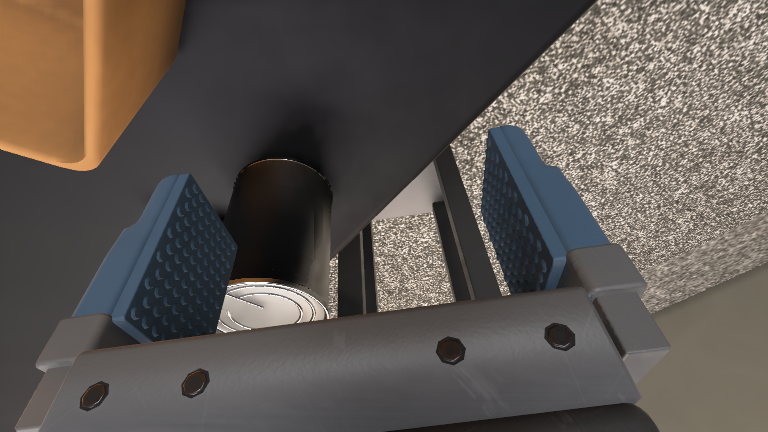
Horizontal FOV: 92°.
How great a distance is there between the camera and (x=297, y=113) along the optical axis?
225mm

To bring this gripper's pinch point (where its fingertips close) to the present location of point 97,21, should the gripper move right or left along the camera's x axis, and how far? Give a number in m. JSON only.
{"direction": "left", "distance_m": 0.064}

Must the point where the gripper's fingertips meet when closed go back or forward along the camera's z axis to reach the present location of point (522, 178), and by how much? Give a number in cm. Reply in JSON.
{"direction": "back", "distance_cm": 3.3}

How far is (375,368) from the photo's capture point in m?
0.06

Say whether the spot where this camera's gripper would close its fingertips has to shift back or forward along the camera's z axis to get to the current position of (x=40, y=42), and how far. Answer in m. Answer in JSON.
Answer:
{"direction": "forward", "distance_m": 0.027}

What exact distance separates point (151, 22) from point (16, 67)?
0.196 feet

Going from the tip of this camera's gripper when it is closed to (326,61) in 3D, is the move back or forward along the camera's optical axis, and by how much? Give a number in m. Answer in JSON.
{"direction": "forward", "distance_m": 0.073}

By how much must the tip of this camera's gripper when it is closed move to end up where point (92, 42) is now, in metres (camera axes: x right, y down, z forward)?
(-0.068, -0.040, -0.028)

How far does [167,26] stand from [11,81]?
0.06 metres

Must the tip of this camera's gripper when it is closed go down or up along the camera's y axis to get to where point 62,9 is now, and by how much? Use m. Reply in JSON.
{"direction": "up", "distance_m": 0.087}

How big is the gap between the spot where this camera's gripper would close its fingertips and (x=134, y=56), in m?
0.09

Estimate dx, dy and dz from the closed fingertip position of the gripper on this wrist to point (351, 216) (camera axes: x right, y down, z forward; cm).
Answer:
(-1.3, 0.8, 16.1)

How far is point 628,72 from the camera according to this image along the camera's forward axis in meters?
1.00

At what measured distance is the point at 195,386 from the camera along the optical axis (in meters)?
0.06

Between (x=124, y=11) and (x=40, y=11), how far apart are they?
0.10m

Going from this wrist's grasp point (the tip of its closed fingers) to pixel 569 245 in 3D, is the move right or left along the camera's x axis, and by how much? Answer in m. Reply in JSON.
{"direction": "right", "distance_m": 0.052}

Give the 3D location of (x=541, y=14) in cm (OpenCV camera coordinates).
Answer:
(8.3, -10.6, 19.5)

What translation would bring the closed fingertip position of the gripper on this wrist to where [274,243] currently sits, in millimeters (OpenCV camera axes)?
(-45, 22, 65)

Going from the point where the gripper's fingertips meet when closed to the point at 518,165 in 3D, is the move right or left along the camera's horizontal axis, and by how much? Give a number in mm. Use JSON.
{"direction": "right", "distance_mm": 49}

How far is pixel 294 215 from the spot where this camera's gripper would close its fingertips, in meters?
0.09
